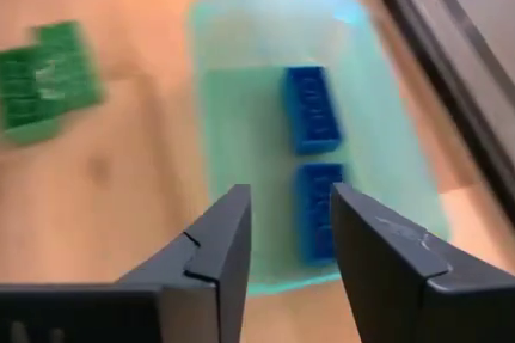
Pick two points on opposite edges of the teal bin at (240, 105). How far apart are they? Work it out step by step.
Actual size ≈ 14.3 cm
Edge pixels: (205, 162), (400, 91)
Size in pixels = √((400 − 205)² + (162 − 91)²) = 208 px
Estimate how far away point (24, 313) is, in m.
0.034
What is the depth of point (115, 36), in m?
0.307
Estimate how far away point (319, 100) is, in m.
0.284
